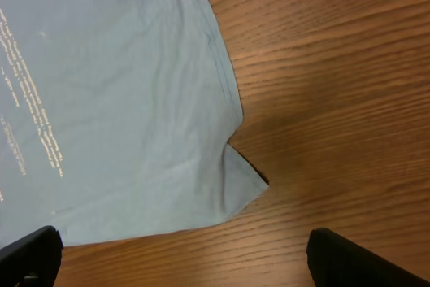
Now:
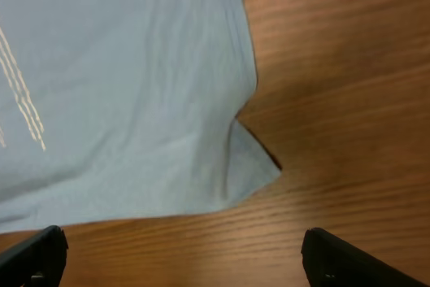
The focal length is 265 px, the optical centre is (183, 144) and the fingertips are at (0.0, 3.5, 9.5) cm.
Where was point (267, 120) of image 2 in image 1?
[252, 145]
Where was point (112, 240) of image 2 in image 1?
[121, 257]
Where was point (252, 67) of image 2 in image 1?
[238, 104]
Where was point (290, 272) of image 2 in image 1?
[280, 278]
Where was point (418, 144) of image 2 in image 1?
[370, 162]
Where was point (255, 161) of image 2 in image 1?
[246, 177]
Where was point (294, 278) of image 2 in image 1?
[284, 283]
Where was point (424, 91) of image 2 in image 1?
[369, 120]
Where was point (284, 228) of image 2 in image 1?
[271, 238]
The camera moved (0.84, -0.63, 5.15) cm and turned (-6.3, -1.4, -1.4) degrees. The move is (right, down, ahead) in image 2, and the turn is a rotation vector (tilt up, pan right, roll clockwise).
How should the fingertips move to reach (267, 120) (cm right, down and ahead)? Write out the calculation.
Same point in image 1: (252, 145)
Lens distortion: small
Corrected for the turn = (252, 145) rotated by (6.3, 1.4, 1.4) degrees = (260, 117)
Parallax in x = 260 - 267 = -7 px, too small to triangulate
Depth ≈ 23.0 cm
Right of the camera = (x - centre x) · depth / focal length = (267 - 183) · 23.0 / 265 = 7.3 cm
Down from the camera = (y - centre y) · depth / focal length = (120 - 144) · 23.0 / 265 = -2.1 cm
From the fingertips = (right, down, depth) - fingertips = (7.3, -2.1, 23.0) - (0.0, 3.5, 9.5) = (7.3, -5.6, 13.5) cm
Would the fingertips close on that exact spot? no
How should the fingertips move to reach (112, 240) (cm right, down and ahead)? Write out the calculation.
Same point in image 1: (121, 257)
Lens distortion: small
Corrected for the turn = (121, 257) rotated by (6.3, 1.4, 1.4) degrees = (128, 222)
Parallax in y = 222 - 240 = -18 px
Pixels from centre = 222 - 144 = 78 px
Depth = (focal length · move down - pixels from centre · move ahead) / parallax = (265 · (-0.63) - 78 · 5.15) / (-18) = (-166.95 - 401.7) / (-18) = -568.65 / (-18) = 31.6 cm
Right of the camera = (x - centre x) · depth / focal length = (112 - 183) · 31.6 / 265 = -8.5 cm
Down from the camera = (y - centre y) · depth / focal length = (240 - 144) · 31.6 / 265 = 11.4 cm
From the fingertips = (right, down, depth) - fingertips = (-8.5, 11.4, 31.6) - (0.0, 3.5, 9.5) = (-8.5, 7.9, 22.1) cm
Would the fingertips close on that exact spot? no
